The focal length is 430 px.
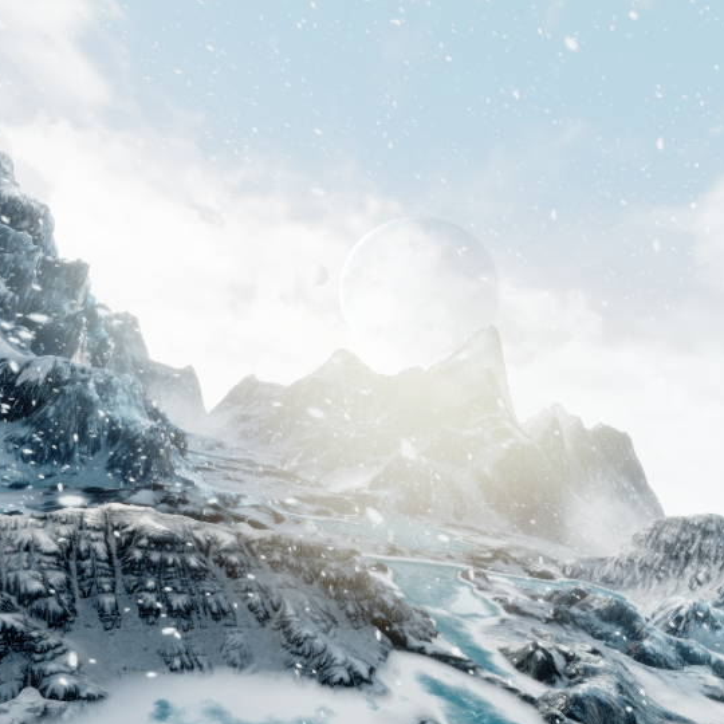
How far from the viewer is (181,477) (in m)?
20.3

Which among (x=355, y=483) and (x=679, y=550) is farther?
(x=355, y=483)

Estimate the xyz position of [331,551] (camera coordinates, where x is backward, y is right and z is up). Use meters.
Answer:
(-10.50, -0.72, -4.61)

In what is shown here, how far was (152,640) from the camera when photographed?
6.72 meters

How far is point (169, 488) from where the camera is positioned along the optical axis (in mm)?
16224

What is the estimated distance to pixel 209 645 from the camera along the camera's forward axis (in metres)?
7.06

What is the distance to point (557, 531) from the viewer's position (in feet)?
145

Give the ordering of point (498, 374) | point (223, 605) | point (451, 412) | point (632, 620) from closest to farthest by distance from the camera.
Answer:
point (223, 605)
point (632, 620)
point (451, 412)
point (498, 374)

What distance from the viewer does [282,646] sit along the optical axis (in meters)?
7.51

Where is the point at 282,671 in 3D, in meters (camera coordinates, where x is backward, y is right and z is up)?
(-7.03, -1.28, -4.99)

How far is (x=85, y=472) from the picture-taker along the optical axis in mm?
17653

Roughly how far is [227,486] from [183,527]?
21.1 meters

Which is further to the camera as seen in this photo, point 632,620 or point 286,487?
point 286,487

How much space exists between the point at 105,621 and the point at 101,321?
126 feet

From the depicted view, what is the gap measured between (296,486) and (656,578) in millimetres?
27645

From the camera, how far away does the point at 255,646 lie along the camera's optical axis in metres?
7.33

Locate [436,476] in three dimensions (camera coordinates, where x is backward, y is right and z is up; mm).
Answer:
(-47936, 8341, -12826)

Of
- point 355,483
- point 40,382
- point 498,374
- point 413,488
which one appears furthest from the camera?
point 498,374

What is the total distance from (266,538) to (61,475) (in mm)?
11631

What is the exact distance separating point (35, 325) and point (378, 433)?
43.3 m

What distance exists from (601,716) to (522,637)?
376 centimetres

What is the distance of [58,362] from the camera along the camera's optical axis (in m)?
19.3

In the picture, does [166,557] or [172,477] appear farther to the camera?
[172,477]
